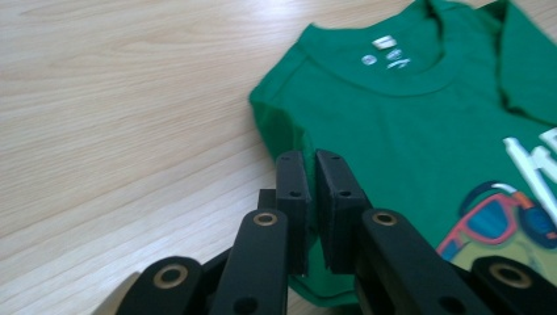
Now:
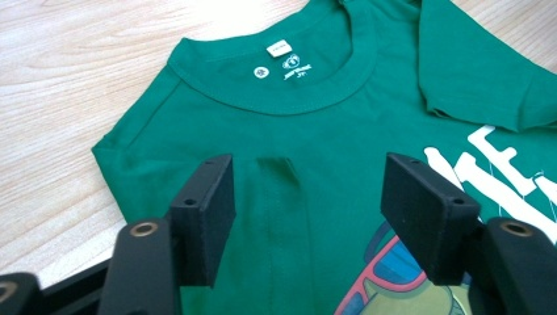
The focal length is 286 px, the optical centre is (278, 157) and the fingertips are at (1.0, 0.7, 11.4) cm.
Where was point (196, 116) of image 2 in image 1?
[320, 86]
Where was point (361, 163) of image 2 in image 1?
[453, 142]
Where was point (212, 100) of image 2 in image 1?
[332, 75]
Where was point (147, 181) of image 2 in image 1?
[287, 129]
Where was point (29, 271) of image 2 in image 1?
[200, 185]
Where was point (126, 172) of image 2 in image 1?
[271, 118]
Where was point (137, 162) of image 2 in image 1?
[279, 112]
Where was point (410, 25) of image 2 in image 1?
[492, 37]
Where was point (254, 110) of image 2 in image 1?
[365, 88]
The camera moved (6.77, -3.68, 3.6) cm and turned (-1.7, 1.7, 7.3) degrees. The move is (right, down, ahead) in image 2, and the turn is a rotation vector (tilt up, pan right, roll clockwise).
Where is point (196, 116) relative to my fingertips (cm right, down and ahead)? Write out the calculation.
Match in image 1: (320, 86)
Lens distortion: small
Corrected for the turn = (320, 86) rotated by (1.7, -1.7, -7.3) degrees = (302, 73)
Disparity in x = 302 - 196 = 106 px
Pixels from centre = 302 - 278 = 24 px
Depth = (focal length * move right - pixels from centre * move ahead) / disparity = (286 * 6.77 - 24 * 3.6) / 106 = (1936.22 - 86.4) / 106 = 1849.82 / 106 = 17.5 cm
Right of the camera = (x - centre x) * depth / focal length = (196 - 278) * 17.5 / 286 = -5.0 cm
Down from the camera = (y - centre y) * depth / focal length = (116 - 157) * 17.5 / 286 = -2.5 cm
From the fingertips = (right, down, depth) - fingertips = (-5.0, -2.5, 17.5) - (1.0, 0.7, 11.4) = (-6.0, -3.2, 6.1) cm
Between the fingers? no
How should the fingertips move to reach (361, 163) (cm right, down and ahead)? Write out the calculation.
Match in image 1: (453, 142)
Lens distortion: small
Corrected for the turn = (453, 142) rotated by (1.7, -1.7, -7.3) degrees = (438, 113)
Disparity in x = 438 - 361 = 77 px
Pixels from centre = 438 - 278 = 160 px
Depth = (focal length * move right - pixels from centre * move ahead) / disparity = (286 * 6.77 - 160 * 3.6) / 77 = (1936.22 - 576) / 77 = 1360.22 / 77 = 17.7 cm
Right of the camera = (x - centre x) * depth / focal length = (361 - 278) * 17.7 / 286 = 5.1 cm
Down from the camera = (y - centre y) * depth / focal length = (163 - 157) * 17.7 / 286 = 0.4 cm
From the fingertips = (right, down, depth) - fingertips = (5.1, 0.4, 17.7) - (1.0, 0.7, 11.4) = (4.1, -0.3, 6.3) cm
Between the fingers? no
